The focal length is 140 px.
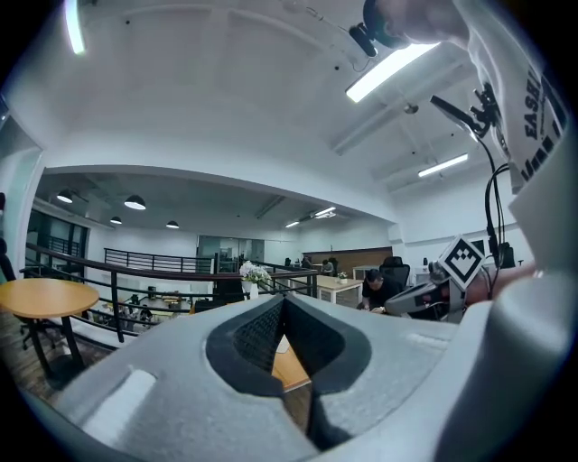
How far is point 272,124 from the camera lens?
2.078 m

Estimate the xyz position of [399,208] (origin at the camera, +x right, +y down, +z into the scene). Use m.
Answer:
(3.800, -0.668, 3.775)

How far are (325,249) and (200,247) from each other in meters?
6.103

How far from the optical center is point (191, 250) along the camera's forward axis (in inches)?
226.55

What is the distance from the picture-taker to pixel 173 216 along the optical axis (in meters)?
5.177

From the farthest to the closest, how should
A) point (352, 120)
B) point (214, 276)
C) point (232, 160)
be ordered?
point (352, 120), point (232, 160), point (214, 276)

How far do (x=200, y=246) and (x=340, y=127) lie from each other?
22.947ft

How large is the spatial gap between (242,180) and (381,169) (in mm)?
3767

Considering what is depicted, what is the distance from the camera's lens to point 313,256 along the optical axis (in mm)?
7145

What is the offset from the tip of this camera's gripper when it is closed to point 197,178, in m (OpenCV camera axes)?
(-1.137, -0.699, 1.392)

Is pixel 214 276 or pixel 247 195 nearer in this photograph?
pixel 214 276

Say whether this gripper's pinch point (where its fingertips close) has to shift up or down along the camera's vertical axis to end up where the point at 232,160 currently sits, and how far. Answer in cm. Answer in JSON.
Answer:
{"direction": "up", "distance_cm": 96.7}

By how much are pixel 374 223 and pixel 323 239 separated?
2.650 meters

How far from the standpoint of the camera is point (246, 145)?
177.1 centimetres

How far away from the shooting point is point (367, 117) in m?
1.950

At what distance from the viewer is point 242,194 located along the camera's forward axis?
507.4cm

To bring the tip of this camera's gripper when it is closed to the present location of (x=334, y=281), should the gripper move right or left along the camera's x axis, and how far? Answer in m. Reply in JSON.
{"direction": "right", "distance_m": 0.870}

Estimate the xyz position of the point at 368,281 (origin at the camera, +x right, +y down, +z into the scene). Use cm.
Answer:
(96.4, 62.2, 138.8)

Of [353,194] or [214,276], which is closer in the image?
[214,276]

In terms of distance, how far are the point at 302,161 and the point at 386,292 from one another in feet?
7.672

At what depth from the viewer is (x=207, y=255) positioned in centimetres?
600.7

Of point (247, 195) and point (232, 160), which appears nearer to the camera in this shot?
point (232, 160)

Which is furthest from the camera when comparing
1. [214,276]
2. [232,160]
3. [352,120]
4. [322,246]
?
[322,246]

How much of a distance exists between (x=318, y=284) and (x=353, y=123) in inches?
123.57

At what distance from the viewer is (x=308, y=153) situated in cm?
232.6

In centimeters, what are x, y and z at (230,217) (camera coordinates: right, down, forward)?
(-269.3, -53.1, 635.9)

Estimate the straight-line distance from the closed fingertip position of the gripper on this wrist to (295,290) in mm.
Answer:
1892
